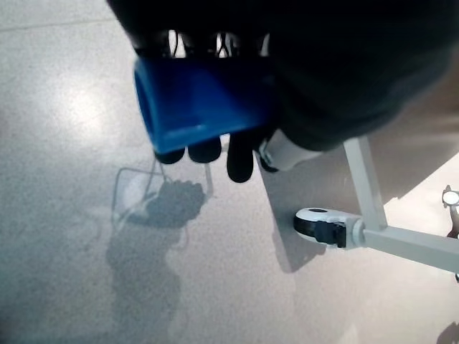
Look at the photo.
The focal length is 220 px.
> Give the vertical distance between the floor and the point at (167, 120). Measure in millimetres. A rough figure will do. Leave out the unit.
352
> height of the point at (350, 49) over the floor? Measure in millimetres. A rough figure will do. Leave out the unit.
397
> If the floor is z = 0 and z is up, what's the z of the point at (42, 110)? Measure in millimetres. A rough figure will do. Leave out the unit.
0
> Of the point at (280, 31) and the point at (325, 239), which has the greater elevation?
point at (280, 31)
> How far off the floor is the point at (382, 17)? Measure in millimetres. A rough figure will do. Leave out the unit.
405
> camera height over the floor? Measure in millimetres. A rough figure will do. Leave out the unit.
433
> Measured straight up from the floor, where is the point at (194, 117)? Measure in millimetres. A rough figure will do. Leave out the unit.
352
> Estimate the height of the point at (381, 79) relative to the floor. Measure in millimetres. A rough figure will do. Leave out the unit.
398
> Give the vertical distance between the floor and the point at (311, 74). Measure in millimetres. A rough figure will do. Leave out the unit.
386
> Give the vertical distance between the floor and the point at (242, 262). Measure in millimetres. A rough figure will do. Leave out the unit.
0
